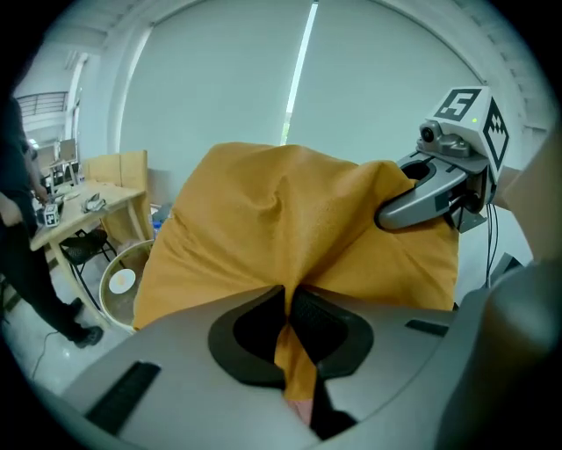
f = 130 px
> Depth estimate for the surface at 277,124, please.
67.5 cm
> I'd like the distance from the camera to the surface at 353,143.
64.5 cm
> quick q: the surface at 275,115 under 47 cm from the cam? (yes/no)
No
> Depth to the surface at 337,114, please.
59.1 cm
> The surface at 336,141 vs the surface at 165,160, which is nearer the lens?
The surface at 336,141
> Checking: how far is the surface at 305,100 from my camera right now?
58.3 cm
